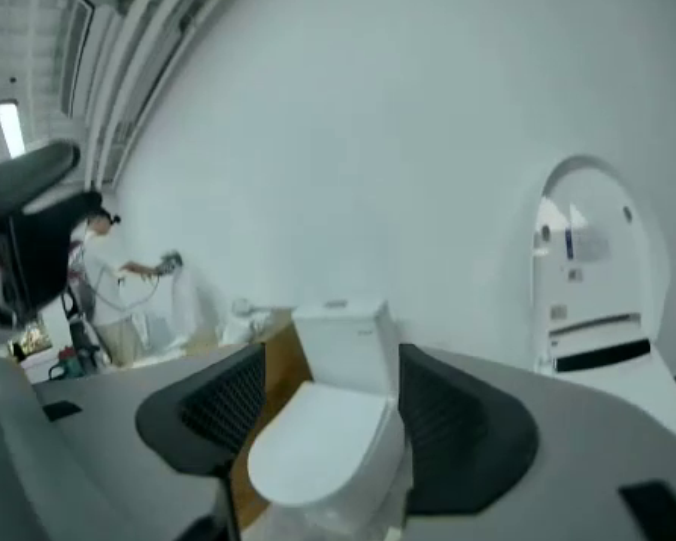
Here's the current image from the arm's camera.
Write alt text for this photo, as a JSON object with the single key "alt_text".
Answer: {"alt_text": "A wide-angle view past black gripper fingers of a white toilet with its lid down against a plain white wall, with a person working in the background at left."}
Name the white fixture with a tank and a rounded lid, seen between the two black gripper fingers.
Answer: a toilet
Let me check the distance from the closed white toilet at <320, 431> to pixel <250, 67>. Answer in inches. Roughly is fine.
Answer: 62 inches.
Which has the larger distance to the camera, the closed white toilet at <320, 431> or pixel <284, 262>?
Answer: Pixel <284, 262>.
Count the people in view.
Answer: one
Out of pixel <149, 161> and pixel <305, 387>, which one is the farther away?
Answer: Pixel <149, 161>.
